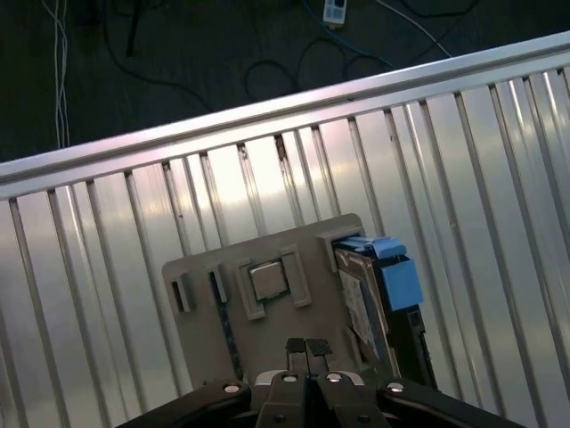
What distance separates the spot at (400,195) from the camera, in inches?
15 inches
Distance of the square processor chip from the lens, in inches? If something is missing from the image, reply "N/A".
14 inches
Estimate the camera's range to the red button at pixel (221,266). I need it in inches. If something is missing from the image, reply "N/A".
N/A
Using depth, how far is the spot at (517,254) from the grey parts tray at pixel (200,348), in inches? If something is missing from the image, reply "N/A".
14 inches
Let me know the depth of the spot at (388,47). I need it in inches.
49 inches
